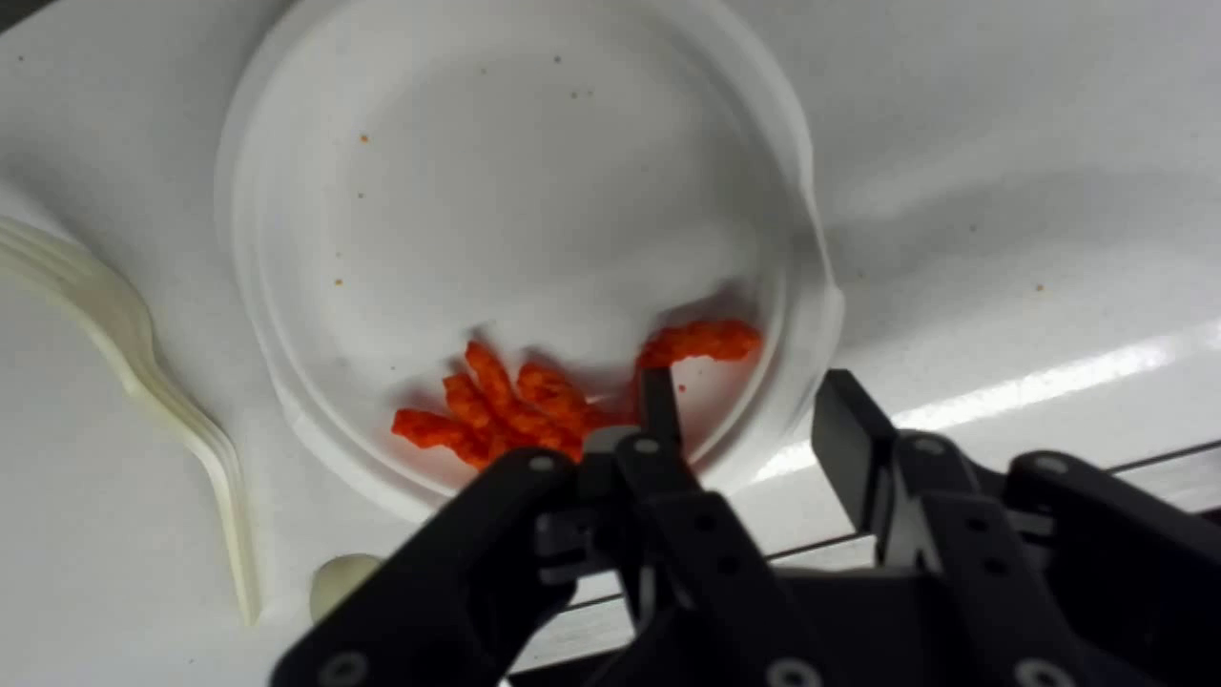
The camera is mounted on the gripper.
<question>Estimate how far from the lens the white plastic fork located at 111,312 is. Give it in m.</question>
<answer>0.184 m, roughly.</answer>
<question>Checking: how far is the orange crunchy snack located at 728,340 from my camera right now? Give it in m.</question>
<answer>It's about 0.169 m away.</answer>
